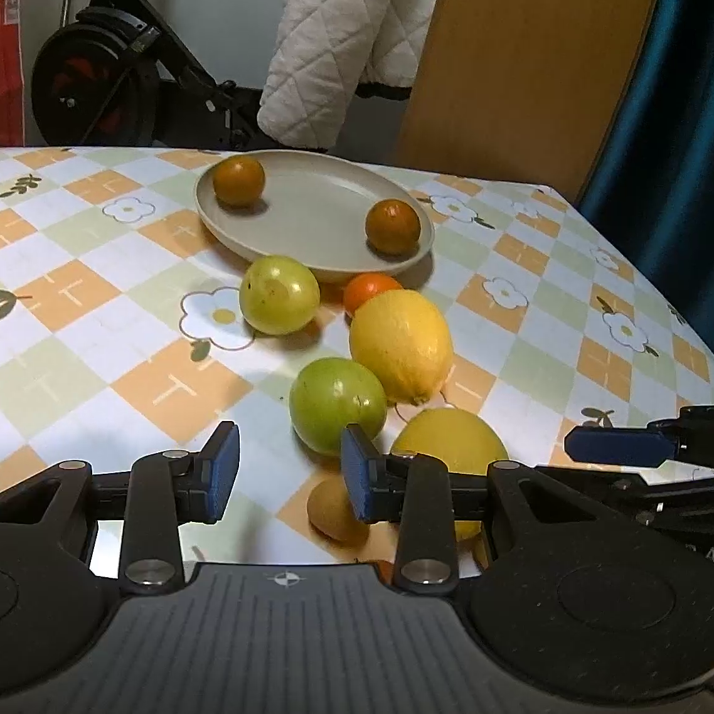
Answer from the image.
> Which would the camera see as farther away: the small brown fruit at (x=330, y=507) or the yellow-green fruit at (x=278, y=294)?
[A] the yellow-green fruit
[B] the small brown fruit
A
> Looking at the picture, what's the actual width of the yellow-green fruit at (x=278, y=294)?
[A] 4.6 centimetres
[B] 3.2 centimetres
A
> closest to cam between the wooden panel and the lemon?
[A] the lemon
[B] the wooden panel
A
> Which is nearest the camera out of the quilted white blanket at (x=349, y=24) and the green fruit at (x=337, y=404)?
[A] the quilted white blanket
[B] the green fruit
B
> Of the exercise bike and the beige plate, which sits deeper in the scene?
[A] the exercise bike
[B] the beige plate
A
